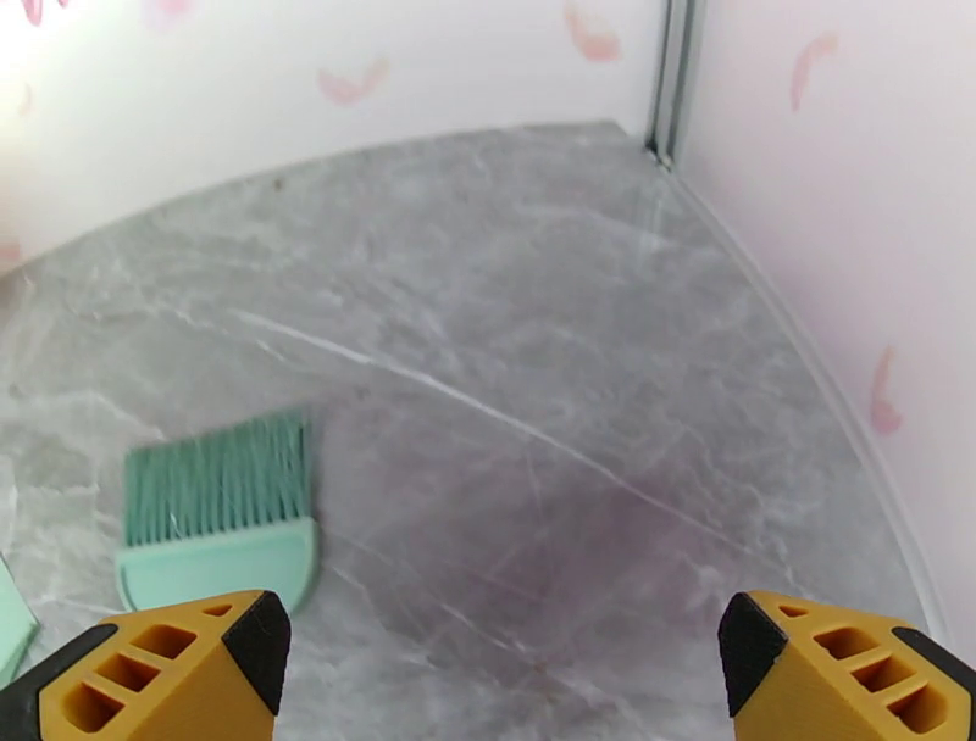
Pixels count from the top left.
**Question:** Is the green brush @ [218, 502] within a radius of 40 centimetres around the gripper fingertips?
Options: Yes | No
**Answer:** Yes

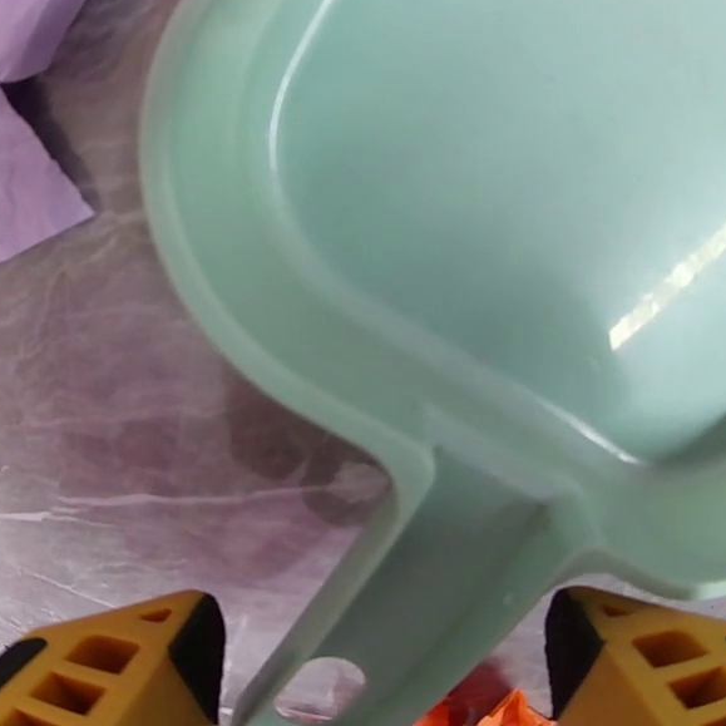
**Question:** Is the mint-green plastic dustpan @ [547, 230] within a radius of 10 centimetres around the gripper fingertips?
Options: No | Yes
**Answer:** Yes

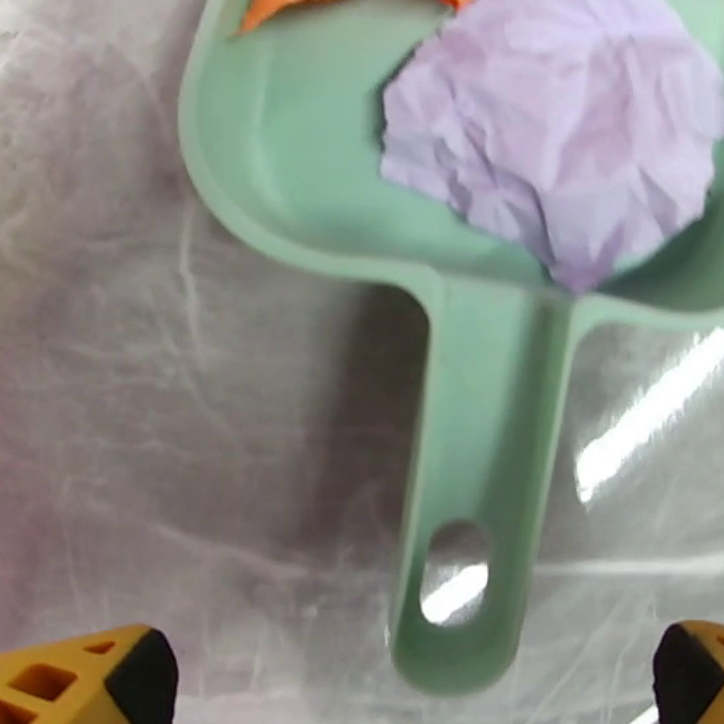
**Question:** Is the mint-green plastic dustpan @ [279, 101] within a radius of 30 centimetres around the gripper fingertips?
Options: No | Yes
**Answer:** Yes

